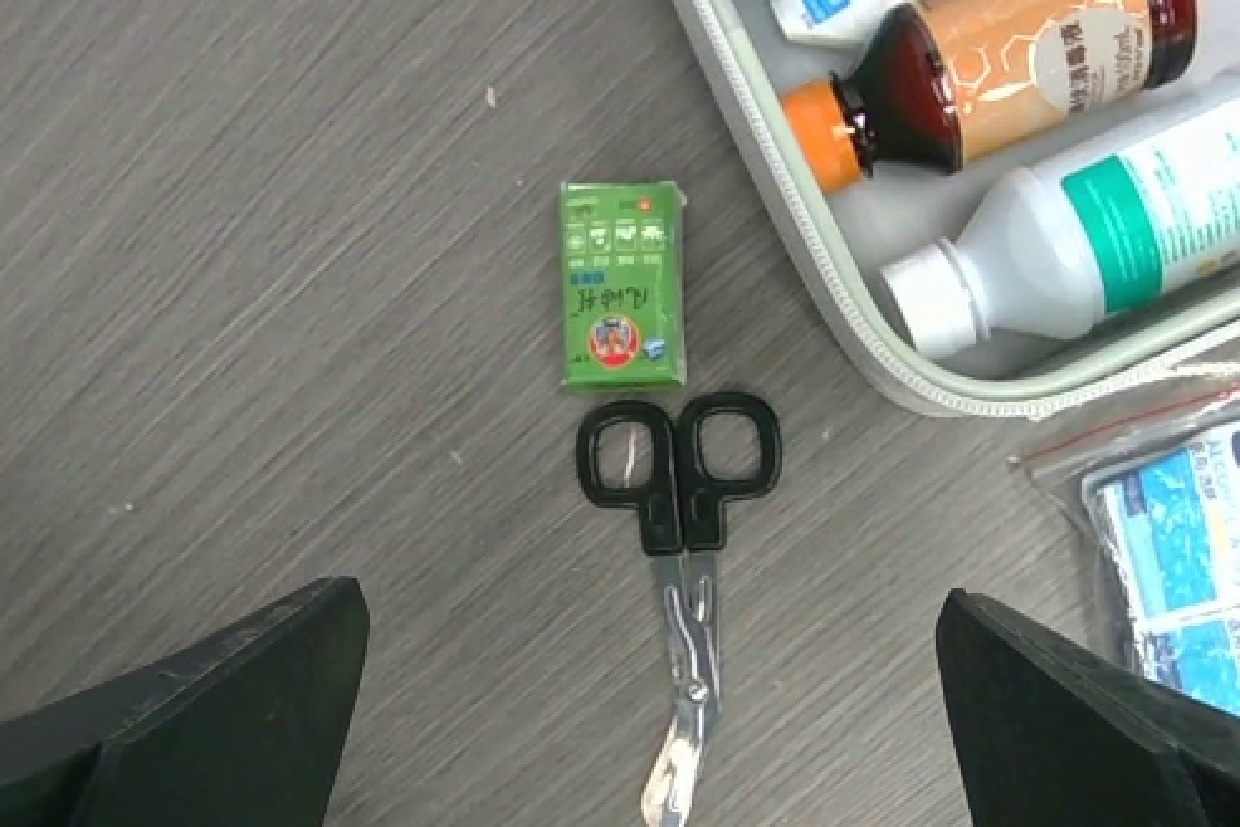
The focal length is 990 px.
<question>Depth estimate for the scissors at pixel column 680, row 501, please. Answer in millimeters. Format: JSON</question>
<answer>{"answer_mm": 300}</answer>
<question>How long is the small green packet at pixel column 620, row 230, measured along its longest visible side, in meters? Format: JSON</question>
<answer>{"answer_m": 0.058}</answer>
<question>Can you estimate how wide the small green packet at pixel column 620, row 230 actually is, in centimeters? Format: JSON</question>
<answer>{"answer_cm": 3.4}</answer>
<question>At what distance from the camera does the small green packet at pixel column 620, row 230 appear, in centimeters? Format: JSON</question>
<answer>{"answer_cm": 28.2}</answer>
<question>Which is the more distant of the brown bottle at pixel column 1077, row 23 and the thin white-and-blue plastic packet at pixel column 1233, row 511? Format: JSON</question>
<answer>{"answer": "thin white-and-blue plastic packet"}</answer>
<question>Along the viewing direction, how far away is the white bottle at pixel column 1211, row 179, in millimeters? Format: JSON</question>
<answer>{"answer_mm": 225}</answer>
